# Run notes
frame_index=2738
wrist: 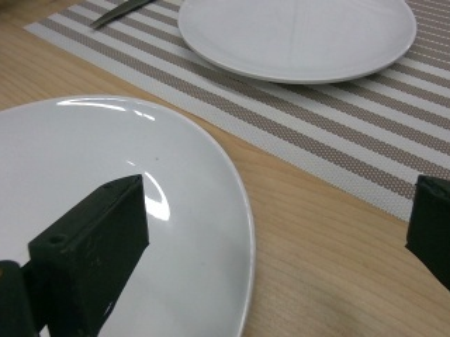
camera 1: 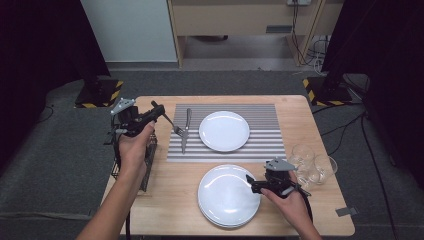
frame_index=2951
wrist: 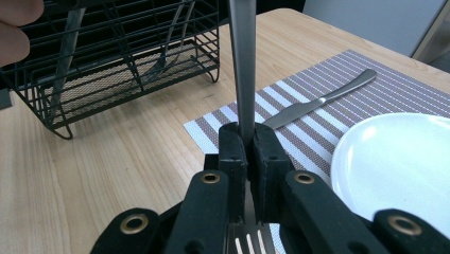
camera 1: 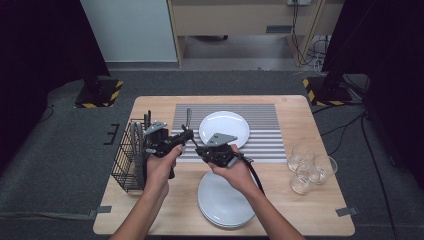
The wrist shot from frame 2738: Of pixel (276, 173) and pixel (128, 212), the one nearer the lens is pixel (128, 212).
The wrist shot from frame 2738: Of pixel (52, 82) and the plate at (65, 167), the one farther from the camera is pixel (52, 82).
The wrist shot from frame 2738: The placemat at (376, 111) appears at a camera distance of 204 mm.
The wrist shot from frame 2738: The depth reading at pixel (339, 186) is 170 mm.
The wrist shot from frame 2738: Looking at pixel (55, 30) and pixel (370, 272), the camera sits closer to pixel (370, 272).
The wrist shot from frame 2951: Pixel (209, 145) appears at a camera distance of 241 mm.
